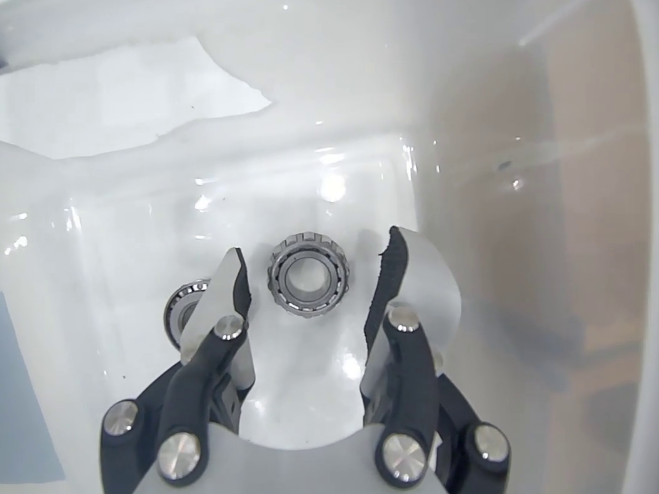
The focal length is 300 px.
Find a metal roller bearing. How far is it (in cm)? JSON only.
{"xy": [307, 273], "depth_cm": 13.6}
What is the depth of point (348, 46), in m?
0.128
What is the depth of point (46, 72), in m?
0.133
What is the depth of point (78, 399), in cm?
15.5
